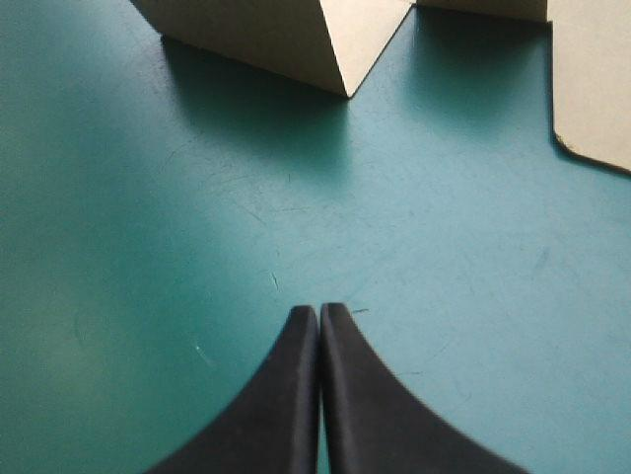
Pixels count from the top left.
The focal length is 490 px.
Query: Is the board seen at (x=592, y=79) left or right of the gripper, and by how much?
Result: right 18.6 cm
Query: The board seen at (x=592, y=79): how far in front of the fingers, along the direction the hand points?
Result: about 23.4 cm
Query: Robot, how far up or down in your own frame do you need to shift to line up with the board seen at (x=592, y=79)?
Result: up 3.9 cm
